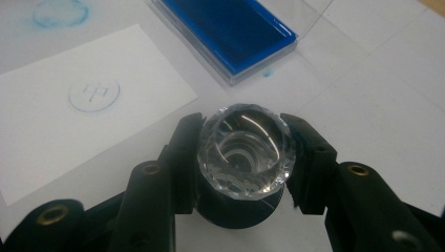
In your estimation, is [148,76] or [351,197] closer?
[351,197]

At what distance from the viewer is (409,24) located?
28.4 cm

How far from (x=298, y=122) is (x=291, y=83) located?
0.13 m

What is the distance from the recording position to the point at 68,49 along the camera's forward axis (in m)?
0.20

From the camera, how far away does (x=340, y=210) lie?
0.07 meters

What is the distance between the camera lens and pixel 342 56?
0.24m

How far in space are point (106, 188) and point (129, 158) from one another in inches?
0.98

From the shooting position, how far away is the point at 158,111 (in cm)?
18.5

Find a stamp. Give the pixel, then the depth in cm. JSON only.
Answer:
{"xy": [243, 158], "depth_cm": 8.7}

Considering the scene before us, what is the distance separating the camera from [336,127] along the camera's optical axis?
0.20 m

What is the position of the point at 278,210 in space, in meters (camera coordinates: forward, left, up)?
(0.161, -0.040, -0.060)

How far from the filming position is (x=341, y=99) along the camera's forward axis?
0.705ft

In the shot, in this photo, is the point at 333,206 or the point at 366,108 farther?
the point at 366,108

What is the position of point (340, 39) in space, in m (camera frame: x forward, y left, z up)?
(0.255, -0.133, 0.097)

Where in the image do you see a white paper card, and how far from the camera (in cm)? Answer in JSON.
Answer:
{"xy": [54, 119], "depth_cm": 17.1}

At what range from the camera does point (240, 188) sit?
0.08 metres

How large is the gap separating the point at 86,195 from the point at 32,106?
0.09m

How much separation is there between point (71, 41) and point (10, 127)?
0.297 ft

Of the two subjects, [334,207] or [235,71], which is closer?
[334,207]
